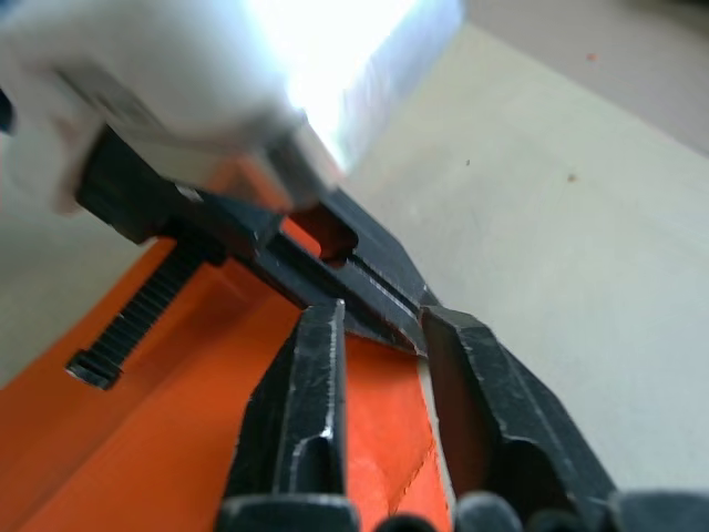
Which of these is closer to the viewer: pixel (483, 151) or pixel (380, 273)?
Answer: pixel (380, 273)
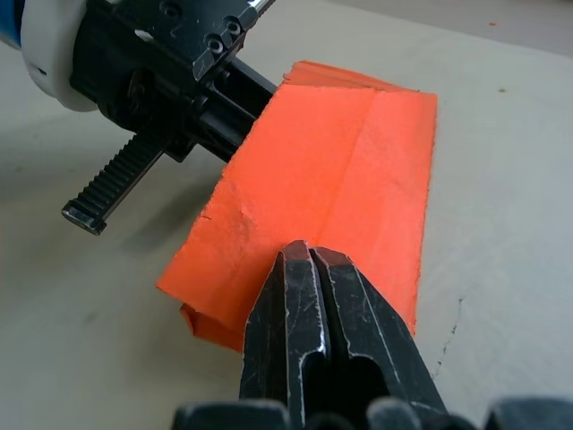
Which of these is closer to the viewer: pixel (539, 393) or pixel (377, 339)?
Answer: pixel (377, 339)
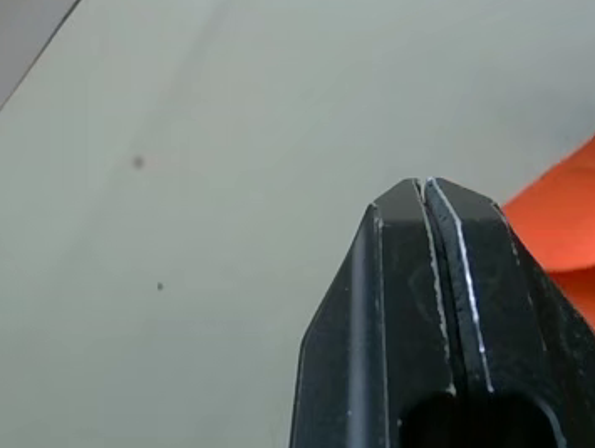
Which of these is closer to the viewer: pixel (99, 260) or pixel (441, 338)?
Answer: pixel (441, 338)
